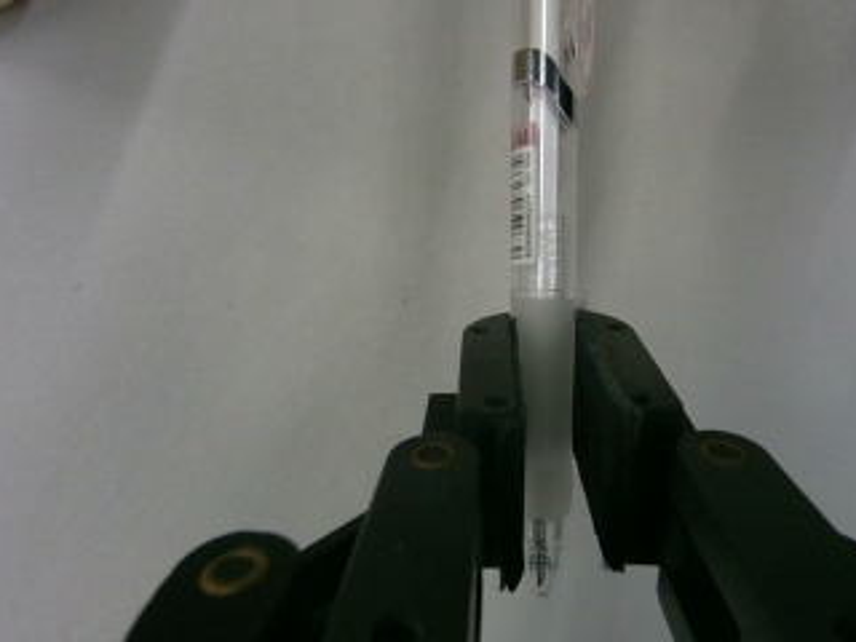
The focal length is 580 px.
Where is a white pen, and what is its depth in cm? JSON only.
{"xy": [544, 292], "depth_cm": 9.0}
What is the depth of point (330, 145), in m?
0.149
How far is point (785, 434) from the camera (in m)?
0.147
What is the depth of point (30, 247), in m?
0.146
